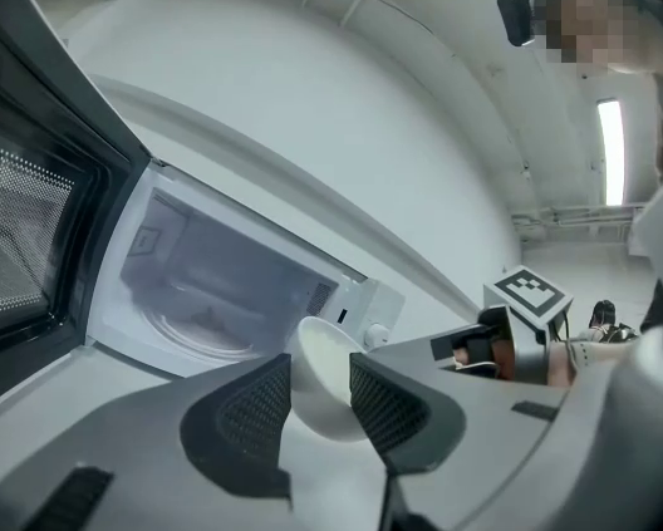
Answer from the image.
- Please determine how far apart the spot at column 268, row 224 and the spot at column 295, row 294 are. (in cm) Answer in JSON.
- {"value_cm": 20.1}
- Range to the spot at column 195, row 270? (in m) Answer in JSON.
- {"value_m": 0.397}
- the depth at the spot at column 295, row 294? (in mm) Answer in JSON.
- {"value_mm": 389}
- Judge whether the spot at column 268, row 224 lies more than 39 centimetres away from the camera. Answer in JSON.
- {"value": false}
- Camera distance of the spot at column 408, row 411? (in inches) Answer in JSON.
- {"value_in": 2.5}
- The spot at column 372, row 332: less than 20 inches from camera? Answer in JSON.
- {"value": true}
